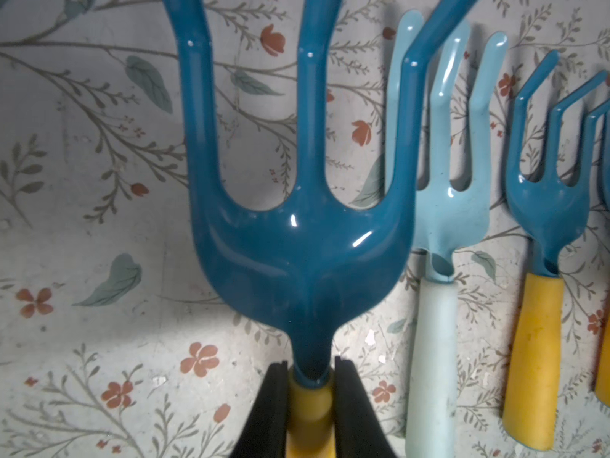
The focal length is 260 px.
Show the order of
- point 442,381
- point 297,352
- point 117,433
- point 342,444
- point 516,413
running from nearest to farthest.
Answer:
point 342,444 < point 297,352 < point 117,433 < point 442,381 < point 516,413

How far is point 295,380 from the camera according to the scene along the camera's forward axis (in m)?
0.08

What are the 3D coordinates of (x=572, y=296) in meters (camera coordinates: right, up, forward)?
(0.195, -0.046, 0.185)

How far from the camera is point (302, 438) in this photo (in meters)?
0.08

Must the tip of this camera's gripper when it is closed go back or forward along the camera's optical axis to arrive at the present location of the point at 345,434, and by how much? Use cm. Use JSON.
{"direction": "back", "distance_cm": 3.1}

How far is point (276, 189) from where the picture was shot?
0.12m

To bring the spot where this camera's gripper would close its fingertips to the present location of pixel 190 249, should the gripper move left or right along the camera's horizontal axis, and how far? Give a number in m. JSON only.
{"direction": "left", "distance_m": 0.052}

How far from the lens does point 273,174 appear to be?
121 mm

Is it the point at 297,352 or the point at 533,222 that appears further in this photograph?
the point at 533,222

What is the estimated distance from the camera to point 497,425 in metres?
0.18

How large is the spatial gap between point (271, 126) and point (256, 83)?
1.8 cm

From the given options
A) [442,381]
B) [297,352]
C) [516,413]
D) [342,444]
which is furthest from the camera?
[516,413]

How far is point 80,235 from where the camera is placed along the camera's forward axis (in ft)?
0.34

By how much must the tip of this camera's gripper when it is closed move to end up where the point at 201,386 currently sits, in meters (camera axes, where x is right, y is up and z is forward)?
(-0.050, -0.020, 0.028)

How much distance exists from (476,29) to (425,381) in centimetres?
18.4

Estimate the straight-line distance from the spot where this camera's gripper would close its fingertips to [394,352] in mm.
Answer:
79

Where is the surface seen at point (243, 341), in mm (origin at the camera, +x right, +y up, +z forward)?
(-30, -51, 126)

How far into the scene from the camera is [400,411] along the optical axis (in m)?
0.16

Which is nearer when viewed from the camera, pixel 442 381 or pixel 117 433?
pixel 117 433

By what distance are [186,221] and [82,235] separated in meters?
0.04

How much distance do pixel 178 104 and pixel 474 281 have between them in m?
0.19

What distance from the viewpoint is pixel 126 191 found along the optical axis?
106mm

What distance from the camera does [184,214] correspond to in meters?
0.11

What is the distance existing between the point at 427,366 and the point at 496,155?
123 mm

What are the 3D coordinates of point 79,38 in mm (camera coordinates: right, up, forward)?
(-85, 67, 97)

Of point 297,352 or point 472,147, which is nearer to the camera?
point 297,352

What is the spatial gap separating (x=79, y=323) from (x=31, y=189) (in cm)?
5.3
